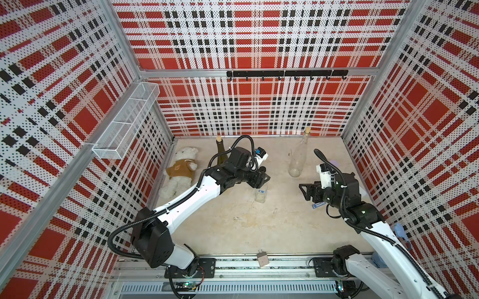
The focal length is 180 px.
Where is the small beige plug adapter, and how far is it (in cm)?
(263, 259), 75.3 cm
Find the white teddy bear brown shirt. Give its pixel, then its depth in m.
(180, 174), 0.972 m
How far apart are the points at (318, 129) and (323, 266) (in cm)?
82.8
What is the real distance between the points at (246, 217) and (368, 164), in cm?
75.0
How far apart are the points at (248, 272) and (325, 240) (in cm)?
36.8
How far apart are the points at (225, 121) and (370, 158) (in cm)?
88.5
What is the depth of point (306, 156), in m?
0.924
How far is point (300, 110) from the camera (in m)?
1.138
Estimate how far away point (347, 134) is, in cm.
122.0
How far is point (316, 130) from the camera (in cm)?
126.2
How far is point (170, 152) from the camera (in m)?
1.190
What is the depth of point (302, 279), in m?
0.729
